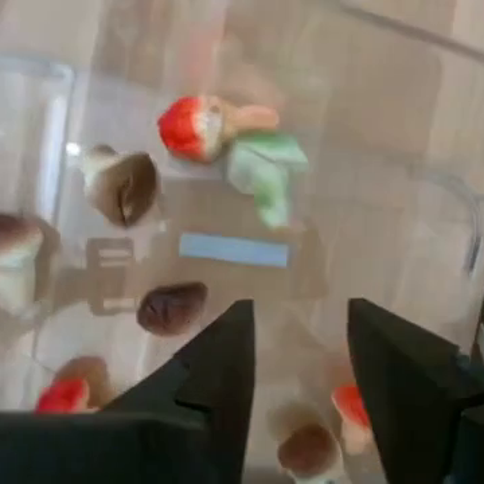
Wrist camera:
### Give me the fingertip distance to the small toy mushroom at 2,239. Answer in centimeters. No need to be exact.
11 centimetres

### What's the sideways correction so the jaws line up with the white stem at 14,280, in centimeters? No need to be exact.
Left by 10 centimetres

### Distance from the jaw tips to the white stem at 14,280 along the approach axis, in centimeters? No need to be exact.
4 centimetres

